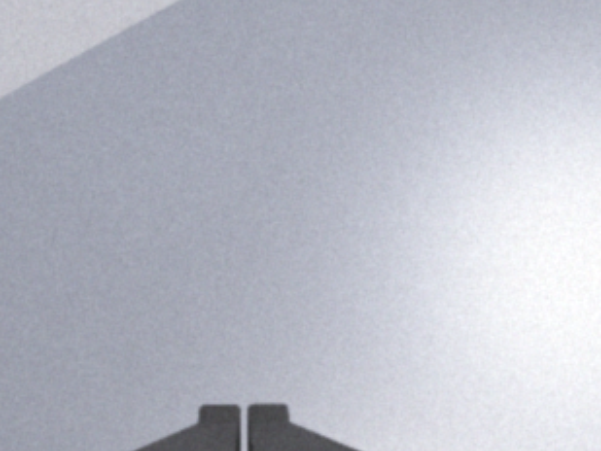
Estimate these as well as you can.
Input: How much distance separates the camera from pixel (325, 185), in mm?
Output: 200 mm.
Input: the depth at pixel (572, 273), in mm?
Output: 180 mm.
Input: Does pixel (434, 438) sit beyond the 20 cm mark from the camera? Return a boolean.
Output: False
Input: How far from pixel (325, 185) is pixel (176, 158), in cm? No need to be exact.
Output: 4 cm.
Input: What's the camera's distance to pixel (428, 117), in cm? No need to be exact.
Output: 20 cm.
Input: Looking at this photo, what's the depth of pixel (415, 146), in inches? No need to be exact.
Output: 8 in.
